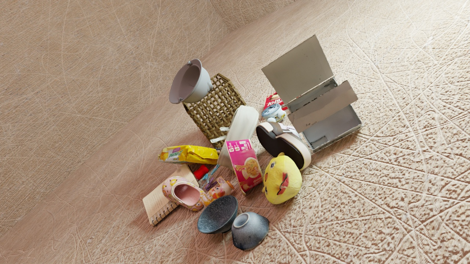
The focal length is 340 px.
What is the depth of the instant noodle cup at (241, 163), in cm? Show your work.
Edges: (226, 141), (245, 193)
True size: about 17.1 cm
Size in pixels = sqrt((245 - 226)^2 + (193 - 141)^2) = 55 px
Distance from the camera = focal length * true size / size in pixels = 340 * 17.1 / 55 = 105.7 cm
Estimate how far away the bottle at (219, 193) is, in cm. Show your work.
Edges: (204, 206), (229, 181)
True size: about 11.1 cm
Size in pixels = sqrt((229 - 204)^2 + (206 - 181)^2) = 35 px
Distance from the camera = focal length * true size / size in pixels = 340 * 11.1 / 35 = 107.8 cm
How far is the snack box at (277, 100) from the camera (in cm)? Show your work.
Edges: (263, 107), (288, 107)
True size: about 10.3 cm
Size in pixels = 288 - 263 = 25 px
Distance from the camera = focal length * true size / size in pixels = 340 * 10.3 / 25 = 140.1 cm
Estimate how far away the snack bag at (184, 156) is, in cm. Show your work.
Edges: (158, 154), (218, 156)
True size: about 24.1 cm
Size in pixels = sqrt((218 - 158)^2 + (156 - 154)^2) = 60 px
Distance from the camera = focal length * true size / size in pixels = 340 * 24.1 / 60 = 136.6 cm
